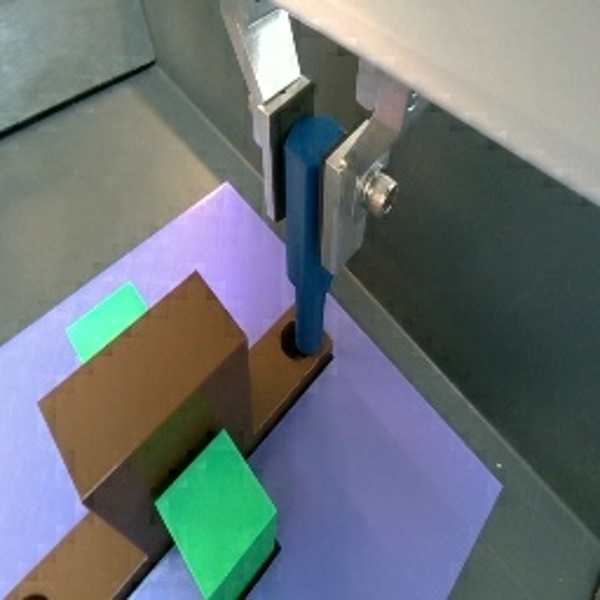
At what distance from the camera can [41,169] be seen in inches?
13.65

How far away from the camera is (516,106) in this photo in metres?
0.060

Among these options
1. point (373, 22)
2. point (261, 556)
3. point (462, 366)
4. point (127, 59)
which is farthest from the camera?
point (127, 59)

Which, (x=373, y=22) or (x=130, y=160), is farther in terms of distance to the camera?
(x=130, y=160)

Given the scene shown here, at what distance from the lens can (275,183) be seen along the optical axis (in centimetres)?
14.3

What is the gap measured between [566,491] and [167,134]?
407 millimetres

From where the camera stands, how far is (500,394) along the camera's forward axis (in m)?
0.250

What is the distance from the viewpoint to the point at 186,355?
0.123 m

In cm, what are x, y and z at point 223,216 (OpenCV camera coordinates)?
(-4.9, -4.4, 25.9)

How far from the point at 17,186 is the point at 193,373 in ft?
1.066

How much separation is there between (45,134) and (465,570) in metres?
0.460

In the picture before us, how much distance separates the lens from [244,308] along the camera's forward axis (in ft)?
0.745

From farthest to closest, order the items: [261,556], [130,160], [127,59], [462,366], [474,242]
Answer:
1. [127,59]
2. [130,160]
3. [462,366]
4. [474,242]
5. [261,556]

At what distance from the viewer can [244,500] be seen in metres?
0.126

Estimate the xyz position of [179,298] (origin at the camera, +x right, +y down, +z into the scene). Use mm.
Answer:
(-41, 0, 132)

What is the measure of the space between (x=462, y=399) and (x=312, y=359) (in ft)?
0.440

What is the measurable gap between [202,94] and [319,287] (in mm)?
293

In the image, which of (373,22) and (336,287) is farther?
(336,287)

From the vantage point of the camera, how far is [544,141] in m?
0.059

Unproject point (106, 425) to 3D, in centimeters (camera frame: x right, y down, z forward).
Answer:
(-5.7, 2.9, 11.0)

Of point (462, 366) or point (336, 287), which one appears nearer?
point (462, 366)

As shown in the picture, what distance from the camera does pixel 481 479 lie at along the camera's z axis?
189mm

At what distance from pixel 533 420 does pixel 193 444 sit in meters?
0.222
